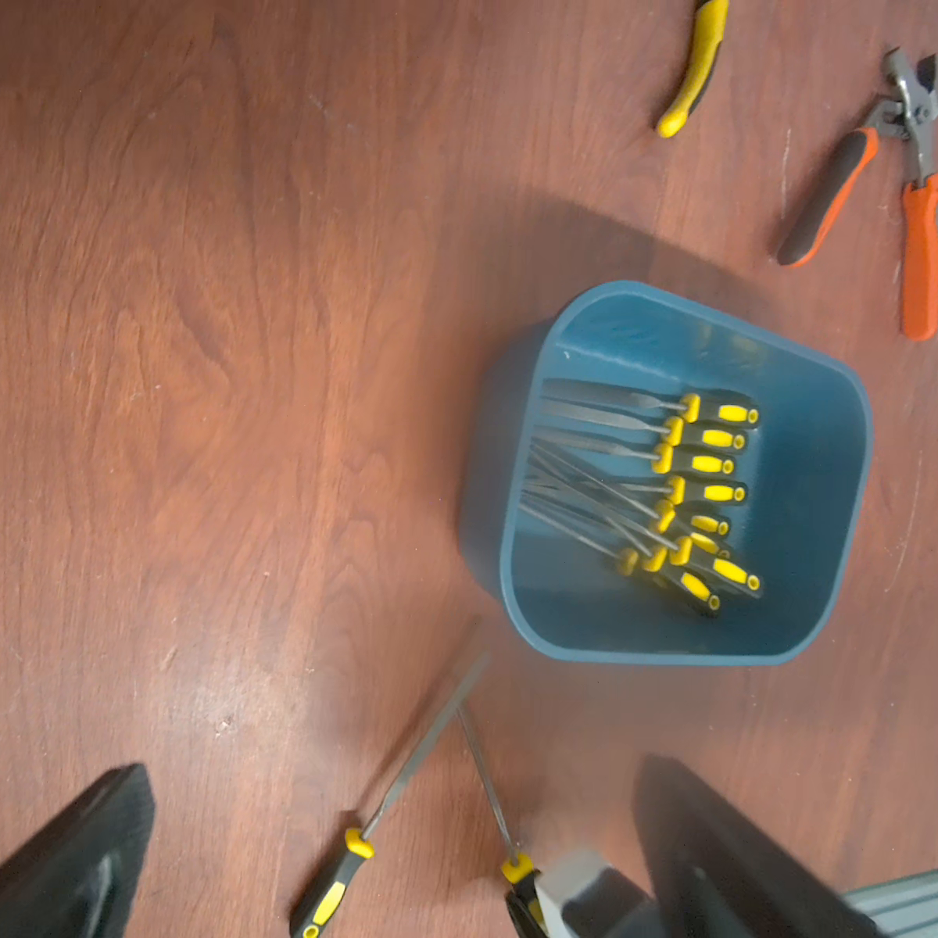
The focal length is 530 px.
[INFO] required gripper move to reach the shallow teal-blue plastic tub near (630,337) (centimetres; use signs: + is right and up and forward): 13.3, 2.2, 24.0
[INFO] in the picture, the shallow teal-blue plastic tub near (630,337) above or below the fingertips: above
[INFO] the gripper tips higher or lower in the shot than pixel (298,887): higher
